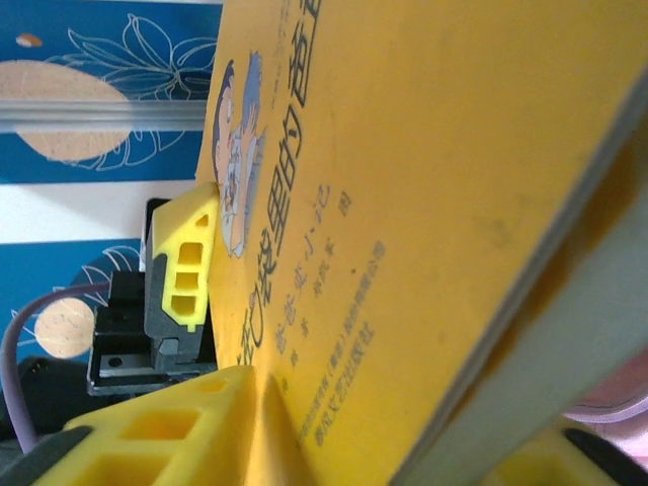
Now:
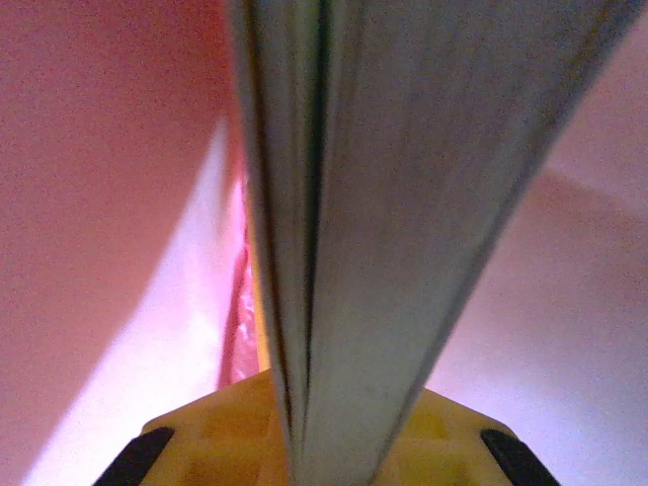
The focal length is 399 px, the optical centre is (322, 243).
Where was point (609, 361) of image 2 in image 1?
out of view
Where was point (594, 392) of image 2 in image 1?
out of view
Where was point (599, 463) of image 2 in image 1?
out of view
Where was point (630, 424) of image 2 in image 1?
out of view
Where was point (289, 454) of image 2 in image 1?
on the gripper
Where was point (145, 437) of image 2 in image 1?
on the gripper
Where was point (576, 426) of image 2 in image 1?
out of view
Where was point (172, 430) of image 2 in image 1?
on the gripper
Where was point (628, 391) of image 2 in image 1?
out of view
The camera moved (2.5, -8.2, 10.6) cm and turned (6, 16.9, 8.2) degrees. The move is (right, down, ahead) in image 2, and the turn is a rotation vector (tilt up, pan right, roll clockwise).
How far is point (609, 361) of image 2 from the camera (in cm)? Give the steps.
In image 1: out of view, so can't triangulate
Estimated depth ≈ 11.8 cm
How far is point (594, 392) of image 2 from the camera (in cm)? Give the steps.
In image 1: out of view, so can't triangulate
Estimated depth ≈ 12.4 cm
